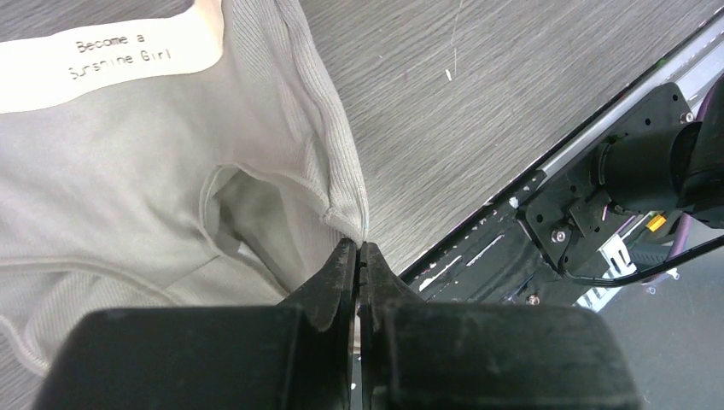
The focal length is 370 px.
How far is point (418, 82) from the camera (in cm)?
27.0
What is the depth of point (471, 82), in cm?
28.2
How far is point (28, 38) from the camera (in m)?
0.21
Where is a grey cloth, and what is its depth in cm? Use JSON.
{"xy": [184, 196], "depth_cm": 22.2}
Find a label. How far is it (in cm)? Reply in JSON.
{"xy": [64, 64], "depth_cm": 20.9}
